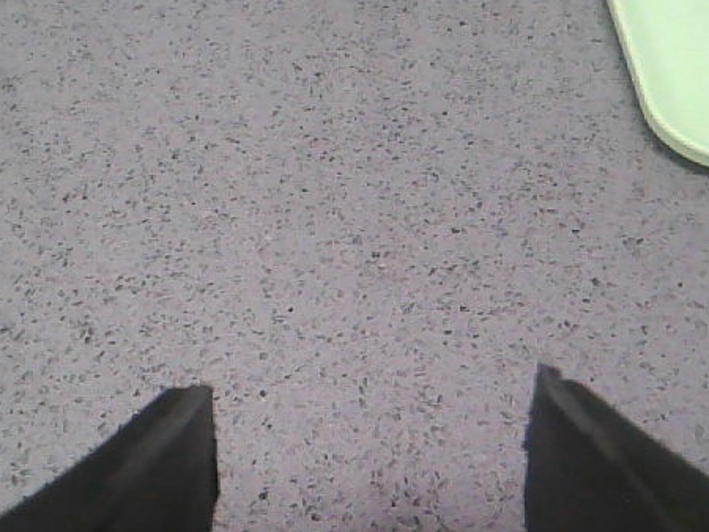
Operator: From where this photo was taken, how far away is the point at (221,7)?
Robot: The point at (221,7) is at a depth of 36.2 centimeters.
Operator: How far back from the point at (567,334) is the point at (621,166) along the optical axis?
Robot: Taking the point at (567,334) as the reference, the point at (621,166) is farther away by 4.1 centimeters.
Operator: Depth difference? the point at (446,416) vs. the point at (66,491).
Robot: From the viewpoint, the point at (446,416) is farther than the point at (66,491) by approximately 16.3 centimeters.
Operator: Please tell me the depth of the point at (438,189) as seen from the camera.
Robot: The point at (438,189) is at a depth of 29.7 centimeters.
